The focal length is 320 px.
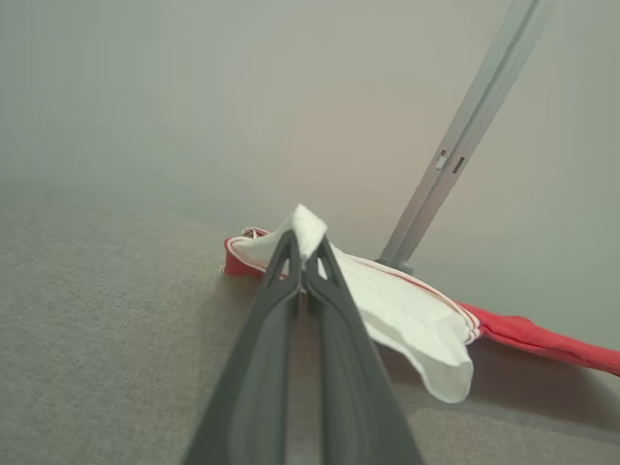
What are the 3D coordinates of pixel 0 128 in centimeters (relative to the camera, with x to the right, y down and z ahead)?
(-56.6, -18.9, 52.2)

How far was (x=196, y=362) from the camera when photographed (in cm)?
19.2

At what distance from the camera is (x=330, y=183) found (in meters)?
0.59

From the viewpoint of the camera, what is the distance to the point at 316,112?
1.737ft

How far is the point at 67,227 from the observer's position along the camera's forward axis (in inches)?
10.01

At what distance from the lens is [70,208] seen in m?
0.28

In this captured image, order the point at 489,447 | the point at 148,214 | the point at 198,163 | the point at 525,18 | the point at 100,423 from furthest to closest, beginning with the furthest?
1. the point at 198,163
2. the point at 525,18
3. the point at 148,214
4. the point at 489,447
5. the point at 100,423

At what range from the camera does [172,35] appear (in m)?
0.46

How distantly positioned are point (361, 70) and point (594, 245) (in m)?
0.60

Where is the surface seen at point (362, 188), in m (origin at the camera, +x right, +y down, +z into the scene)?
(0.099, -0.083, 0.597)

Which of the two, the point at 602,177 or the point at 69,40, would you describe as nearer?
the point at 69,40

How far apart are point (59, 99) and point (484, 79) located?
0.70 metres

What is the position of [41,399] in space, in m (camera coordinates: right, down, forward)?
(-0.131, 0.082, 0.145)

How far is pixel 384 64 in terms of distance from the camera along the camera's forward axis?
0.48m

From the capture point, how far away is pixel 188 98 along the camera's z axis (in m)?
0.52

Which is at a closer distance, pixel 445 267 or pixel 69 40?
pixel 69 40

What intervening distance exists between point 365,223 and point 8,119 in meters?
0.69

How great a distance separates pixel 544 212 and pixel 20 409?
0.77 meters

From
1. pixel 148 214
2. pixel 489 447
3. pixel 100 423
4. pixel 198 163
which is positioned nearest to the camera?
pixel 100 423

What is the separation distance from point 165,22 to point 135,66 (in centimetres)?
8.9

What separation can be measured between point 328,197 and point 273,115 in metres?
0.18

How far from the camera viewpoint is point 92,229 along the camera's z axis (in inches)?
10.34

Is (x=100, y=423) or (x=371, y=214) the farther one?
(x=371, y=214)
